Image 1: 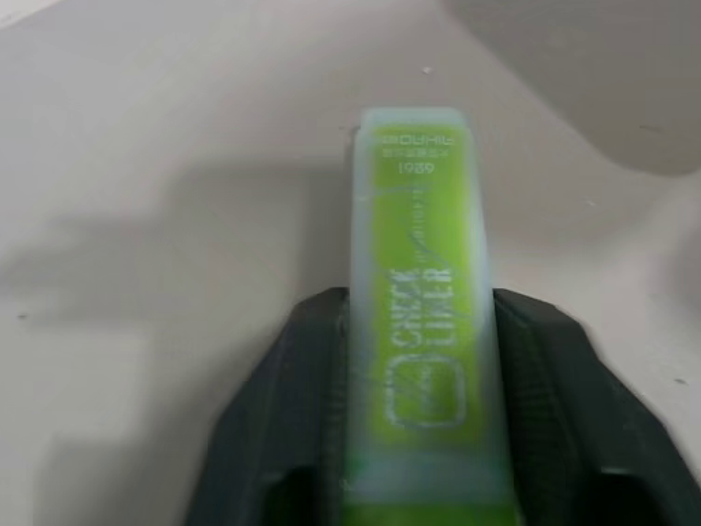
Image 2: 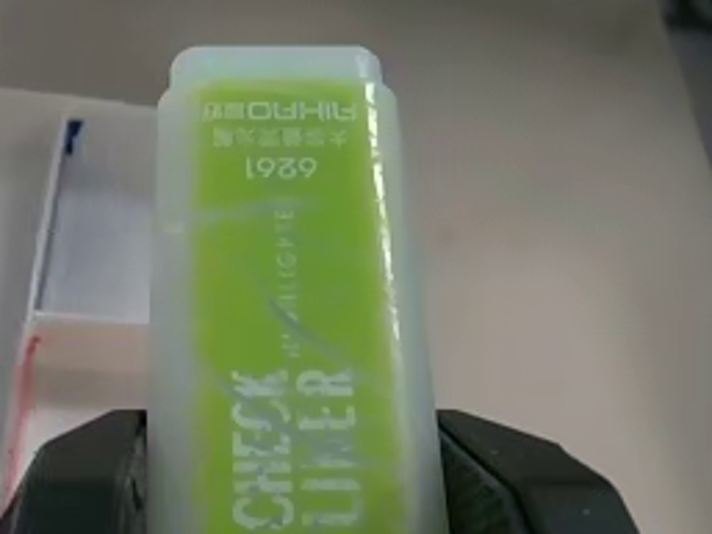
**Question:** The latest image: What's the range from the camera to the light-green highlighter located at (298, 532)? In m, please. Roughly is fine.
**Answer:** 0.08 m

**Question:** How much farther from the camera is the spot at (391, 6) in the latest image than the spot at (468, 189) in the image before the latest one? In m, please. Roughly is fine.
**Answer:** 0.19 m

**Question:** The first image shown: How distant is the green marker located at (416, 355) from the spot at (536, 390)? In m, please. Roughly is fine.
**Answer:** 0.02 m

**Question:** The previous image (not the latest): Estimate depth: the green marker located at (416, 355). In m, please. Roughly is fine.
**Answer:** 0.08 m

